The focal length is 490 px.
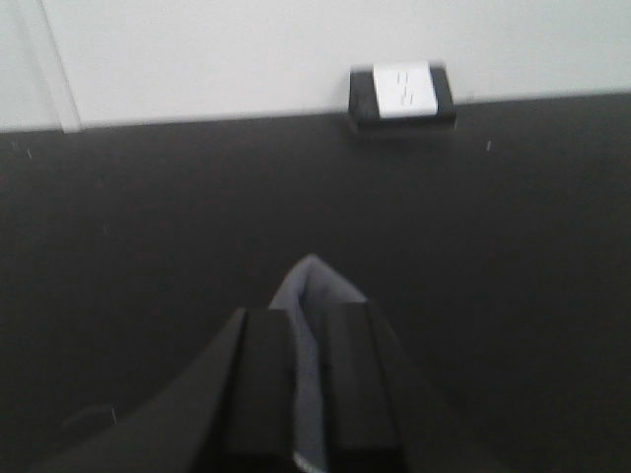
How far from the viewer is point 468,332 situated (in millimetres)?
426

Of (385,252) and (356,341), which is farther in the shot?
(385,252)

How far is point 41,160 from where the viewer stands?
2.226ft

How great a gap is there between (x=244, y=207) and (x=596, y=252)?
1.256 feet

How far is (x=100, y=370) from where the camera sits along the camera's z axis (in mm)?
404

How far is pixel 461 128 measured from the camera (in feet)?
2.393

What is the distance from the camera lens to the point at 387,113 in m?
0.712

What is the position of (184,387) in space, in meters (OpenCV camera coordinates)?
(-0.020, 0.029, 0.084)

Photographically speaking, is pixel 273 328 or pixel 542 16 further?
pixel 542 16

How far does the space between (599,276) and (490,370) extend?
0.564 ft

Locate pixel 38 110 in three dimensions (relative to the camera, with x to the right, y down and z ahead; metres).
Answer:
(-0.405, -0.162, 0.748)

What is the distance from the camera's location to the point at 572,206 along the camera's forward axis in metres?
0.568

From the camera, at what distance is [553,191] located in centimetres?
59.3

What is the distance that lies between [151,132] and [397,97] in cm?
37.5

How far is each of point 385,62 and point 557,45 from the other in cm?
27.2

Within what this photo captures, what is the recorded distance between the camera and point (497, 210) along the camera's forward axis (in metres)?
0.565

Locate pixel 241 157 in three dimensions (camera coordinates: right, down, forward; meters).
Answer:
(-0.088, -0.083, 0.676)

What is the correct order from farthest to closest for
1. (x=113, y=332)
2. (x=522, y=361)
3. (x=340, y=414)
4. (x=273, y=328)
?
(x=113, y=332) > (x=522, y=361) > (x=273, y=328) > (x=340, y=414)

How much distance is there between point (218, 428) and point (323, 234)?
46.3 cm

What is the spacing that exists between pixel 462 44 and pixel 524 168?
0.235 metres

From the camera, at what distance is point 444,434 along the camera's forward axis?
72 millimetres

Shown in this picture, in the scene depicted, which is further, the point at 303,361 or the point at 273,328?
the point at 303,361

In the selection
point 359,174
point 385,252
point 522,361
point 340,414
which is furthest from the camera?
point 359,174
